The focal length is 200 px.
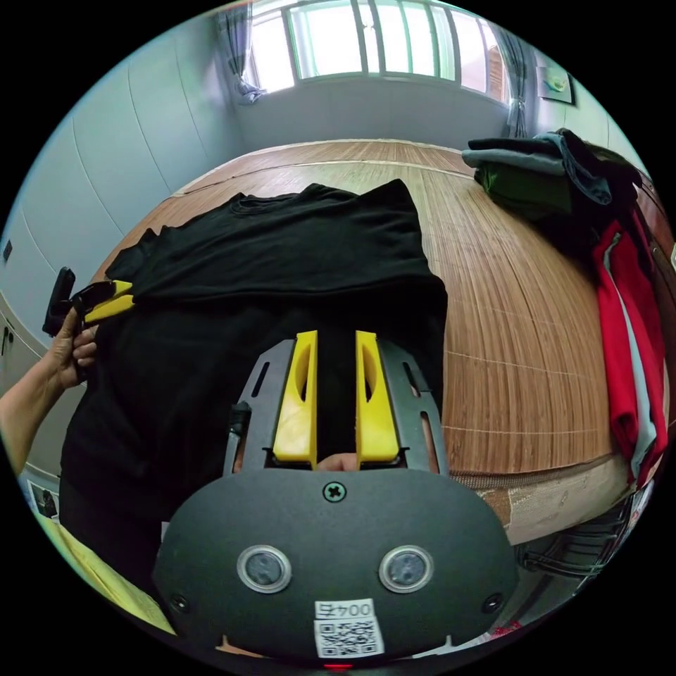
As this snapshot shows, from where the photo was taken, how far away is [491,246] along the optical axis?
1.306 feet

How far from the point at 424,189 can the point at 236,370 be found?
85.6 cm

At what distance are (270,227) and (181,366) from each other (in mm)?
413

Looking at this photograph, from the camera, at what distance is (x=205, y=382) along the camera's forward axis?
268 mm

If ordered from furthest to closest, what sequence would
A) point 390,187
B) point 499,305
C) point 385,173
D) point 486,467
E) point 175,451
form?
point 385,173 > point 390,187 > point 499,305 > point 175,451 > point 486,467

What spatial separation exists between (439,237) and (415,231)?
0.092 m

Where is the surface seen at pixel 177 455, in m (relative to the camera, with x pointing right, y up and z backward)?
(-0.248, -0.174, -0.220)

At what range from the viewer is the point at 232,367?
10.97 inches

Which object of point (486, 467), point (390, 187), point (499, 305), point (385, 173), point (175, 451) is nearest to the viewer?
point (486, 467)

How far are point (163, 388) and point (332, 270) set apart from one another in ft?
1.260

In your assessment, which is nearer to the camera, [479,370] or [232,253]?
[479,370]

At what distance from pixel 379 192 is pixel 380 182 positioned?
305 millimetres

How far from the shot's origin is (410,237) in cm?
37.0

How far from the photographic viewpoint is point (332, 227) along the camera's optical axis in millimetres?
442

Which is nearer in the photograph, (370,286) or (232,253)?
(370,286)

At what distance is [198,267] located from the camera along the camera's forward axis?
423 mm

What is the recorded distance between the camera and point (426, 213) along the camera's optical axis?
0.485 meters

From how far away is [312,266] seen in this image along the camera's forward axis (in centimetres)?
37.3

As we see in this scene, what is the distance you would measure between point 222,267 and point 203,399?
1.027ft

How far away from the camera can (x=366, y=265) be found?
35.8 centimetres

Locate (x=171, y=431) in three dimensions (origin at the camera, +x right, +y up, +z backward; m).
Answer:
(-0.265, -0.142, -0.236)

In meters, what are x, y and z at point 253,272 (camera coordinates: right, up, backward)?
(-0.172, 0.152, -0.384)

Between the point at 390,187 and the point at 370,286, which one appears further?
the point at 390,187
